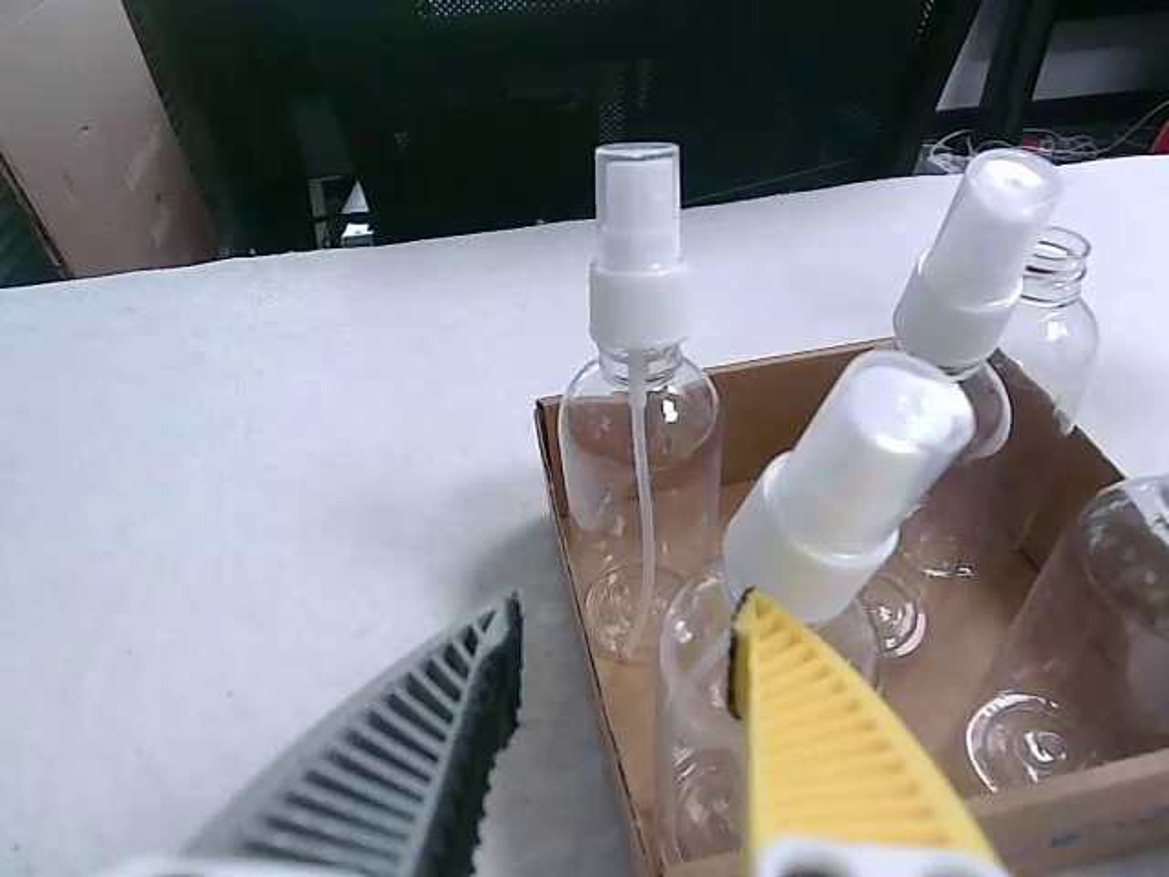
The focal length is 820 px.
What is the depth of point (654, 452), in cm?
20.9
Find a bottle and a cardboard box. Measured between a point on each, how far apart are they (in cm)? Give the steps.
Bottle: at (640, 412), depth ≈ 20.5 cm
Cardboard box: at (92, 154), depth ≈ 111.7 cm
Offset in the image plane ≈ 78.2 cm
Depth offset = 111.7 - 20.5 = 91.2 cm
Distance = √(offset in the image plane² + depth offset²) = √(78.2² + 91.2²) = 120.1 cm
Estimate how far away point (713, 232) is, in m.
0.47
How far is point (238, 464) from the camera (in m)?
0.35
